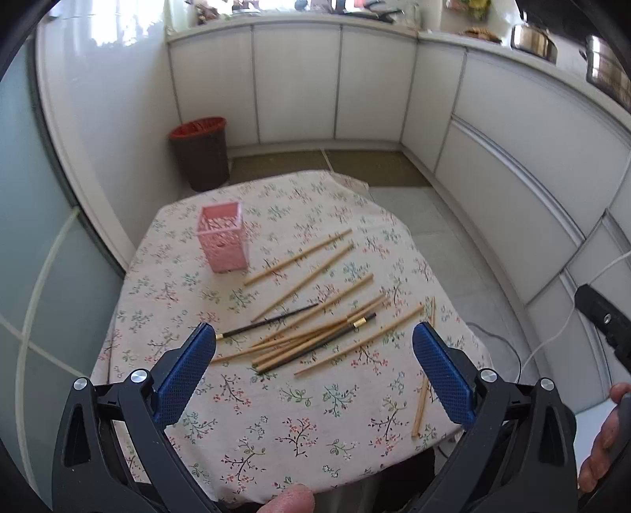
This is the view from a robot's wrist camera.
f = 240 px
1. Depth to the desk at <166, 315>, please.
Around 15.2 inches
2. Depth to the spot at <346, 121>, please.
Around 43.6 inches
3. Depth to the spot at <407, 92>, please.
Around 39.3 inches
4. Depth to the holder at <222, 242>, please.
Around 16.3 inches
5. Depth to the spot at <296, 171>, please.
Around 51.4 inches
